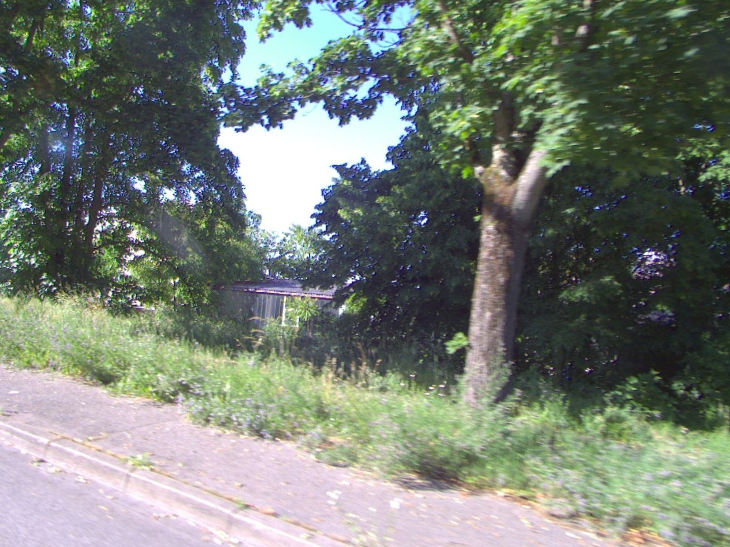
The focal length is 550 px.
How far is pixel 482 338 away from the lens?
6074 mm

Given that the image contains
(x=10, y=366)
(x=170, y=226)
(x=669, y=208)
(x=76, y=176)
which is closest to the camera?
(x=10, y=366)

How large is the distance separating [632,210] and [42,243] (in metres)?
13.9

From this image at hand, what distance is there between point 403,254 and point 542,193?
711 cm

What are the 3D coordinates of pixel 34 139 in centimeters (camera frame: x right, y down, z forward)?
(-919, -361, 1463)

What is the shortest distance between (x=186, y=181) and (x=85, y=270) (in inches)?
168

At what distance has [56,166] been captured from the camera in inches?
706

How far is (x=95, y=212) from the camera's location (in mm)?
16353

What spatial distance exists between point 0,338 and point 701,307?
1291 cm

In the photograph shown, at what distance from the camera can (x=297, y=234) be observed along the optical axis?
48704mm

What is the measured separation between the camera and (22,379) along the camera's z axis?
21.2 ft

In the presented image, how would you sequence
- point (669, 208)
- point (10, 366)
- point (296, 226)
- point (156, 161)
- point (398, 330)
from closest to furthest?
point (10, 366)
point (669, 208)
point (156, 161)
point (398, 330)
point (296, 226)

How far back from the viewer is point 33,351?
22.7 ft

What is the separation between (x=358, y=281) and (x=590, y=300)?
5.35 meters

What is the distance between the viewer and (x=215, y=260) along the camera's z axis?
16.7 m

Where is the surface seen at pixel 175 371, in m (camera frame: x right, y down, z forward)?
(-2.47, 1.23, 6.91)

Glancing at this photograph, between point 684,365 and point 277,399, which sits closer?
point 277,399

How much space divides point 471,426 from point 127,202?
48.9ft

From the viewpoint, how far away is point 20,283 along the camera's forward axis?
49.6 feet

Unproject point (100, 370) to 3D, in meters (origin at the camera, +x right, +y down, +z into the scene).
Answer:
(-3.41, 1.20, 6.73)

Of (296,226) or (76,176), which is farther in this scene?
(296,226)

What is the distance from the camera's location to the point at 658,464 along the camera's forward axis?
506 centimetres

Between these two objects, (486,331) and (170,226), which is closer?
(486,331)
